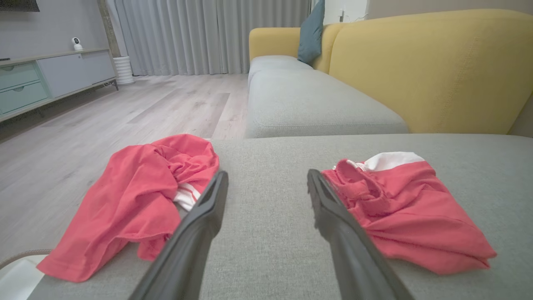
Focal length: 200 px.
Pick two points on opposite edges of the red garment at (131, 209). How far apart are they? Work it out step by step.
Real span ≈ 26.1 cm
Endpoints: (83, 280), (184, 134)
Span in pixels = sqrt((184 - 83)^2 + (280 - 134)^2) = 178 px
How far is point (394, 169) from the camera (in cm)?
29.1
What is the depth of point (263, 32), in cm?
256.9
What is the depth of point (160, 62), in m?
3.43
